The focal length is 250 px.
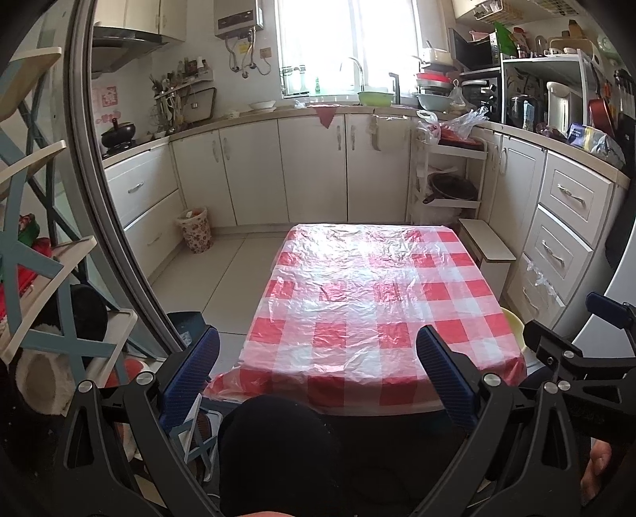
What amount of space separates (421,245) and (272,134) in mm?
1043

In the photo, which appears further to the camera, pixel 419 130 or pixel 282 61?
pixel 282 61

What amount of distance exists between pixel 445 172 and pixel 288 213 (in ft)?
3.250

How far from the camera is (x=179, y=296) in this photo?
3.759 ft

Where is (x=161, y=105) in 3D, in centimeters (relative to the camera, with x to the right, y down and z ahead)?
(-123.5, -121.7, 138.5)

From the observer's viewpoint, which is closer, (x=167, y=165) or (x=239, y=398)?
(x=239, y=398)

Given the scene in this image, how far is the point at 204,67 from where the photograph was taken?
4.331 ft

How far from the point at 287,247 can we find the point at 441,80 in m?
1.465

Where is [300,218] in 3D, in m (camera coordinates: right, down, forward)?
(-0.096, -0.245, 1.526)

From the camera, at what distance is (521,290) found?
754 mm

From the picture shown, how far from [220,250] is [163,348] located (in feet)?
3.259

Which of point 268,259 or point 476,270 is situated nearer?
point 476,270

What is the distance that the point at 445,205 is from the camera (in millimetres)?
1116

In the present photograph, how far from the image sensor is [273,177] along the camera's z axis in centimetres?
138.2

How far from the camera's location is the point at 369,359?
1.171 ft

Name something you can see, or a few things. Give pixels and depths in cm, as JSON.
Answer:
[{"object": "patterned bin", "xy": [195, 230], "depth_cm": 139.7}, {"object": "table", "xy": [382, 286], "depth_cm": 50.1}]

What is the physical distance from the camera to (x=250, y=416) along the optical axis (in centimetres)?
20.8

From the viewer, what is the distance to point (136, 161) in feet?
3.179
